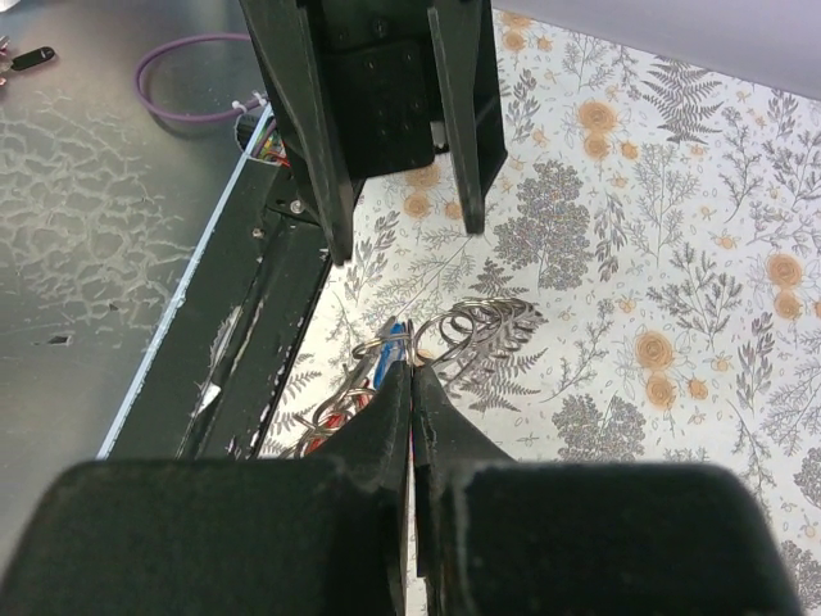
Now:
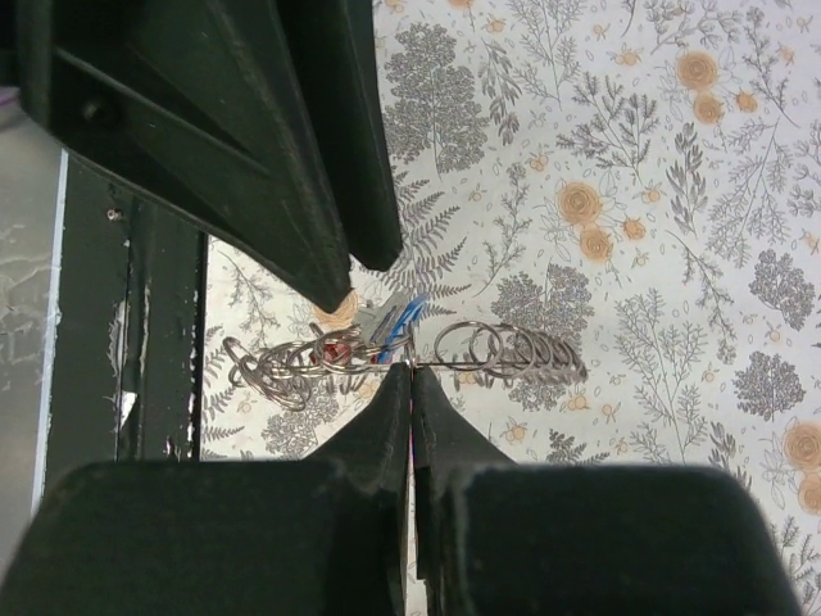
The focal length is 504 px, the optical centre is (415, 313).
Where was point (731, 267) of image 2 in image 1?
[780, 453]
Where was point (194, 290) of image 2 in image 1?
[300, 317]
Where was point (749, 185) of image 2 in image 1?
[812, 384]
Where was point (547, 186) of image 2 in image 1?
[629, 327]
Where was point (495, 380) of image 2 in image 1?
hidden
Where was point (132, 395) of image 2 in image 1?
[217, 389]
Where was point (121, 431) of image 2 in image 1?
[196, 417]
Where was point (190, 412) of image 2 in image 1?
[261, 421]
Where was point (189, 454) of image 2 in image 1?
[246, 457]
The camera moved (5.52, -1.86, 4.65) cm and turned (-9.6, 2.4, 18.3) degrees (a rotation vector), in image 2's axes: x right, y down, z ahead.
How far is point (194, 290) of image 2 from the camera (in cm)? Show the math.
In image 1: (300, 317)
Lens distortion: small
Corrected for the turn = (300, 317) rotated by (9.6, -2.4, -18.3) degrees = (271, 273)
Disparity in x = 271 − 194 = 77 px
Pixels from centre = 271 − 415 = -144 px
Depth = (focal length × move right − pixels from centre × move ahead) ÷ disparity = (504 × 5.52 − (-144) × 4.65) ÷ 77 = (2782.08 − (-669.6)) ÷ 77 = 3451.68 ÷ 77 = 44.8 cm
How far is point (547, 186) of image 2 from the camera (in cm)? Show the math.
In image 1: (629, 327)
Lens distortion: small
Corrected for the turn = (629, 327) rotated by (9.6, -2.4, -18.3) degrees = (589, 179)
Disparity in x = 589 − 547 = 42 px
Pixels from centre = 589 − 415 = 174 px
Depth = (focal length × move right − pixels from centre × move ahead) ÷ disparity = (504 × 5.52 − 174 × 4.65) ÷ 42 = (2782.08 − 809.1) ÷ 42 = 1972.98 ÷ 42 = 47.0 cm
